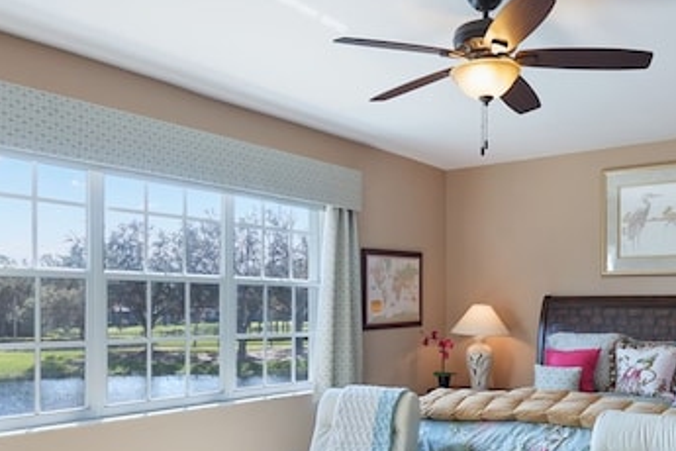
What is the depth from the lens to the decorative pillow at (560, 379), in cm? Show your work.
Edges: (533, 377), (580, 379)
Real span across the view: about 33.9 cm
Span in pixels = sqrt((580 - 533)^2 + (379 - 377)^2) = 47 px
Focal length: about 680 px
Distance from the camera = focal length * real span / span in pixels = 680 * 33.9 / 47 = 490.5 cm
